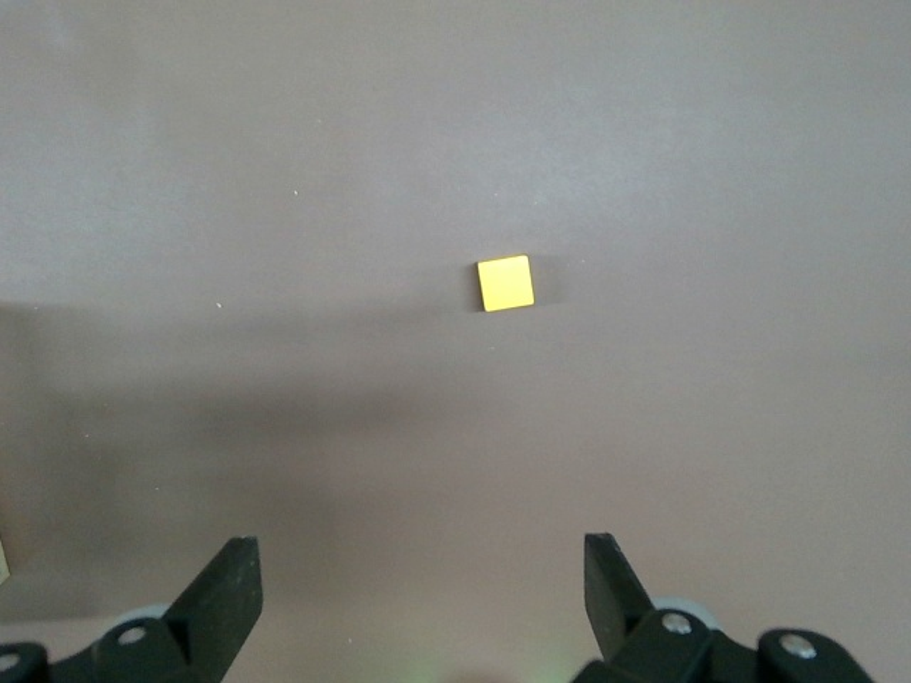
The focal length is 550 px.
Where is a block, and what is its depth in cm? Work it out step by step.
Position in the image: (504, 276)
Edges: (502, 257), (510, 308)
Size in pixels = √((510 - 502)² + (308 - 257)²) = 52 px
True size ≈ 5.2 cm
Depth = focal length · true size / size in pixels = 550 · 5.2 / 52 = 55.0 cm
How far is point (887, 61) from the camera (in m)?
0.54
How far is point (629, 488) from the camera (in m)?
0.64
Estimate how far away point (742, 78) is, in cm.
54.7
